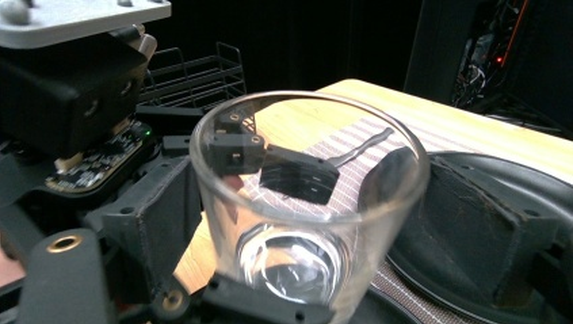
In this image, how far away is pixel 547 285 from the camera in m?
0.063

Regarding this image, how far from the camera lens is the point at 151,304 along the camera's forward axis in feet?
0.224

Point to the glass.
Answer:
(306, 202)

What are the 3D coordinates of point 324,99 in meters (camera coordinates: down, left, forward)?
(-0.023, -0.014, 0.110)

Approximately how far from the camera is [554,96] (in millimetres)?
1384

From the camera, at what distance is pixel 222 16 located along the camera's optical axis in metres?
0.997

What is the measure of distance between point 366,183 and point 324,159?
0.069 feet

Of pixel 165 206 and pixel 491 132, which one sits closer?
pixel 165 206

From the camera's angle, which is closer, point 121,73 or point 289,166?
point 121,73

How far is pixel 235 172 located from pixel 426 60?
1533 mm

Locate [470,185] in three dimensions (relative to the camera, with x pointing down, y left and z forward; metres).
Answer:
(0.006, -0.048, 0.077)

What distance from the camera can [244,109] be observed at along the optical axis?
0.105 m

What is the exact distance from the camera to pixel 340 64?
1.452 meters

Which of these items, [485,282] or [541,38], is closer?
[485,282]

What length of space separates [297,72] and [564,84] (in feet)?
3.962

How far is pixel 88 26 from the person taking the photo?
0.092 meters

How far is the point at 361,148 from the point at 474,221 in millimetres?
46

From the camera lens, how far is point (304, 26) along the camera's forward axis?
4.058ft
